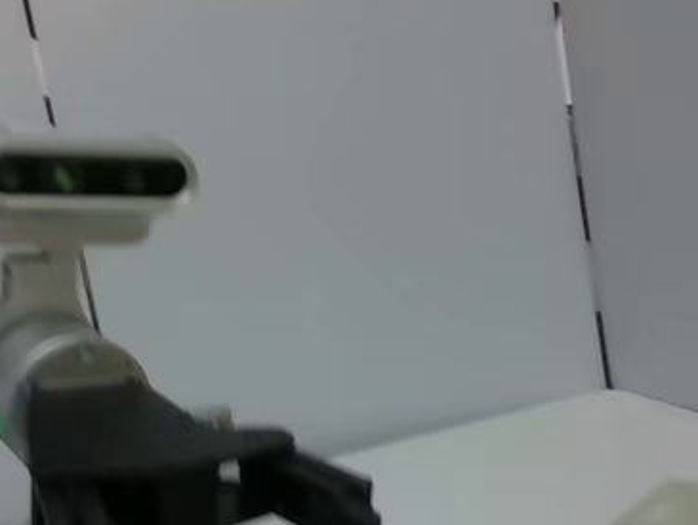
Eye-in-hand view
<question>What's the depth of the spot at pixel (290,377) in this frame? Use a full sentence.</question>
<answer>The distance between the camera and the spot at pixel (290,377) comes out to 93.3 cm.</answer>
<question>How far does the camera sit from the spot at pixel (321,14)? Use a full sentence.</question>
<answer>The range from the camera to the spot at pixel (321,14) is 91.4 cm.</answer>
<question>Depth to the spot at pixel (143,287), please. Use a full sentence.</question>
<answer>The distance between the camera and the spot at pixel (143,287) comes out to 89.8 cm.</answer>
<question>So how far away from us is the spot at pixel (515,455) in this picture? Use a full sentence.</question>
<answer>Measured from the camera, the spot at pixel (515,455) is 85.5 cm away.</answer>
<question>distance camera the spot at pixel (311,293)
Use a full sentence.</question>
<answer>The depth of the spot at pixel (311,293) is 93.1 cm.</answer>
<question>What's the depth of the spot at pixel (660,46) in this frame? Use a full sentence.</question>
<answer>Relative to the camera, the spot at pixel (660,46) sits at a depth of 83.6 cm.</answer>
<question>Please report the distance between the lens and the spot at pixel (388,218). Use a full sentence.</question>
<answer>In this image, the depth of the spot at pixel (388,218) is roughly 94.0 cm.</answer>
